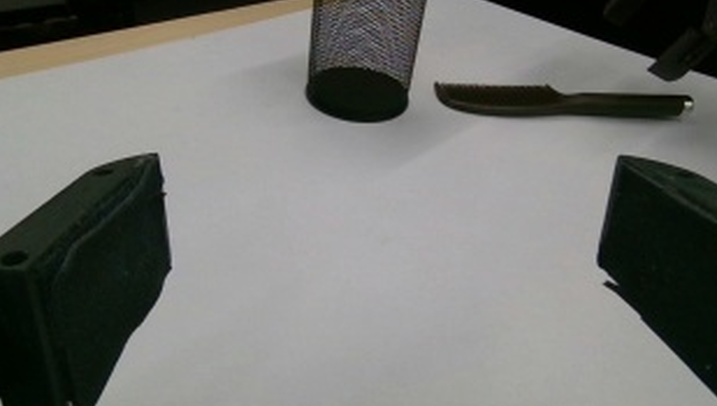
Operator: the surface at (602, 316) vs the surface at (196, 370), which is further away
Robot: The surface at (602, 316)
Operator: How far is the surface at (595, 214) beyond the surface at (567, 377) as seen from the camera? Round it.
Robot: 10 cm
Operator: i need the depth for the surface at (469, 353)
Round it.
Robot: 23 cm
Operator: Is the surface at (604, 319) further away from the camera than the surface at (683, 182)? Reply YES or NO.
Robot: YES
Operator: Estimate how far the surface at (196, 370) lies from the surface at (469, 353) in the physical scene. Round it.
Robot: 12 cm
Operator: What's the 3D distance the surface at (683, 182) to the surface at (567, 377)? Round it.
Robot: 16 cm
